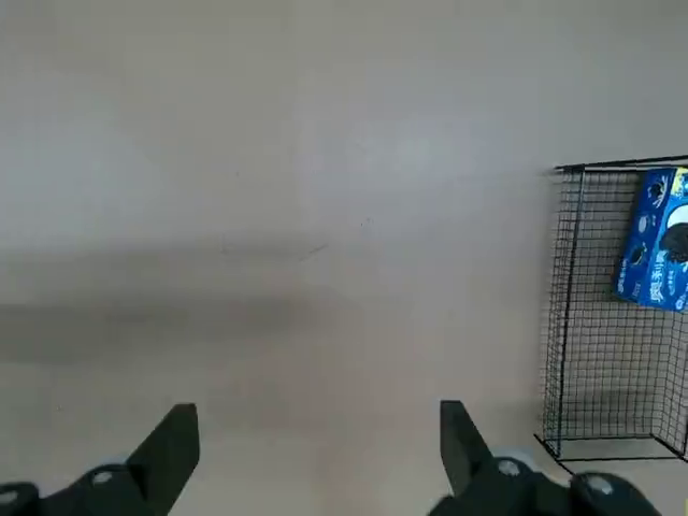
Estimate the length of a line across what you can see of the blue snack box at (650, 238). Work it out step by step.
Real size ≈ 17.4 cm
Edge pixels: (650, 171), (650, 305)
Size in the image = 305 − 171 = 134 px
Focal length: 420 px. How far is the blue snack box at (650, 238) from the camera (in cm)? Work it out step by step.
Distance = focal length × real size / size in the image = 420 × 17.4 / 134 = 54.5 cm
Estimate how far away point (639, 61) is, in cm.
53.6
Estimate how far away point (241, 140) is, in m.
0.546
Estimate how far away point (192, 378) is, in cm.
59.7
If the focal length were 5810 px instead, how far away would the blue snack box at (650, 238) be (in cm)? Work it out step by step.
Distance = focal length × real size / size in the image = 5810 × 17.4 / 134 = 754.4 cm
